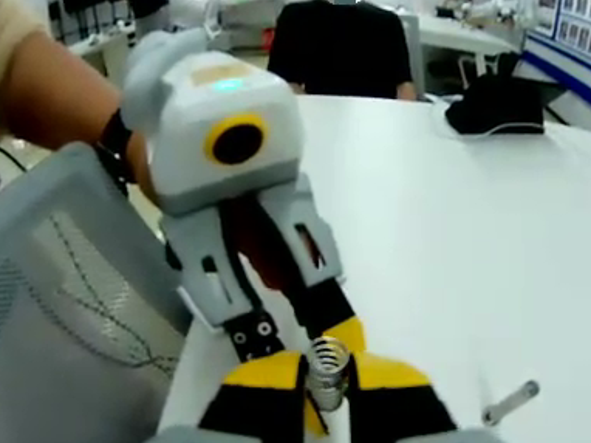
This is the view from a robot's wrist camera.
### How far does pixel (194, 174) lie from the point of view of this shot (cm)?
13.7 cm

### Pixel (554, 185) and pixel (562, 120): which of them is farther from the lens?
pixel (562, 120)

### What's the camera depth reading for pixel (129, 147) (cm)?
19.9 cm

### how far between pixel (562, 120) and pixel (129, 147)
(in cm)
372.5 cm

